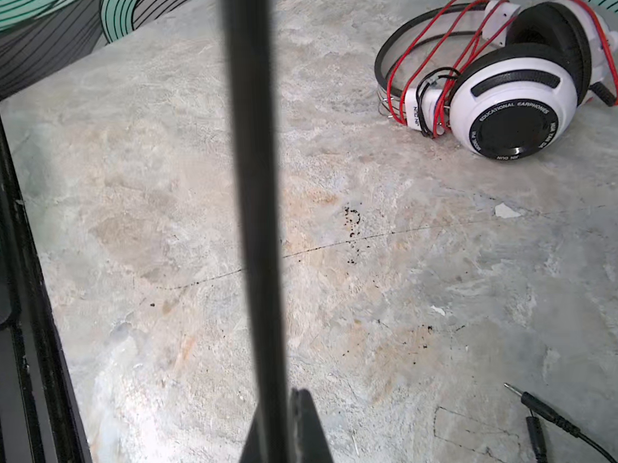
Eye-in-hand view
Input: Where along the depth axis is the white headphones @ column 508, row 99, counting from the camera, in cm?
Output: 31 cm.
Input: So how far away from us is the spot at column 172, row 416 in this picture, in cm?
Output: 31 cm.
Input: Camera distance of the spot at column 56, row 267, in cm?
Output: 38 cm.
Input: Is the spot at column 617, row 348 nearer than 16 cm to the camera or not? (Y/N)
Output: N.
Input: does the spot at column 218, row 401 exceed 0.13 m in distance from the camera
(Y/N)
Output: Y.
